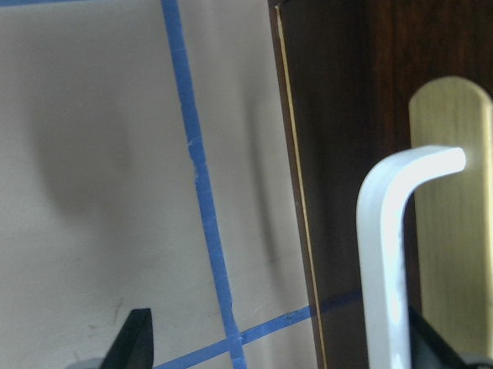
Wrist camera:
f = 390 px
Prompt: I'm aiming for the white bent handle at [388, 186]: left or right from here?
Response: right

